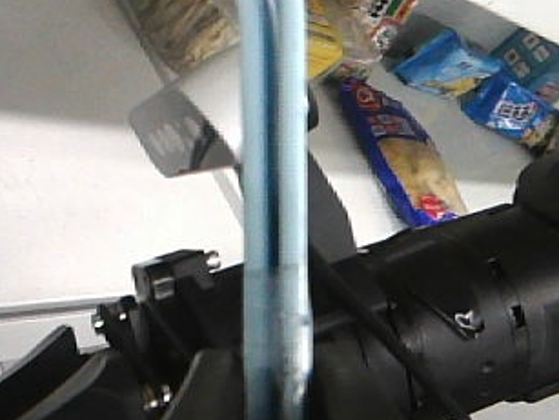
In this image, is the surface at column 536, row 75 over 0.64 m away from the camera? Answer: yep
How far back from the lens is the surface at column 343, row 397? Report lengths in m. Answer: 0.100 m
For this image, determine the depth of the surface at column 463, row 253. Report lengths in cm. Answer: 26.8 cm
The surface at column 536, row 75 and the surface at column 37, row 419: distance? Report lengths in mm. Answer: 1191 mm
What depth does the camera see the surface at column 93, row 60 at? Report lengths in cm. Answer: 67.5 cm
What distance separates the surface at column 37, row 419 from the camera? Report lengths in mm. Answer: 212 mm
